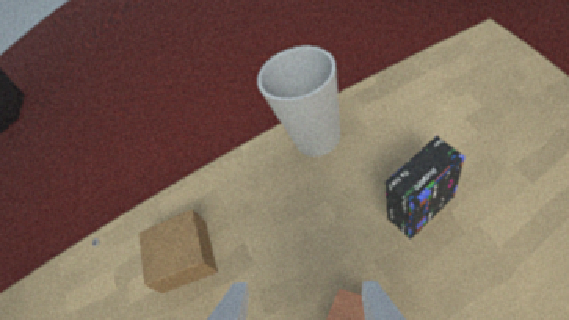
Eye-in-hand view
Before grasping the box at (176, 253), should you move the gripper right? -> no
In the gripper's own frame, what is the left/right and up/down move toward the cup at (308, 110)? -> I'd say 0.4cm right and 1.1cm up.
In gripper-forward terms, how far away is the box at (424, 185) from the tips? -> Approximately 13.6cm.
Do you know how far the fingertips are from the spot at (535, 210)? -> Looks like 27.5cm.
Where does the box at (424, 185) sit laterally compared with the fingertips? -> 9.0cm right, approximately.
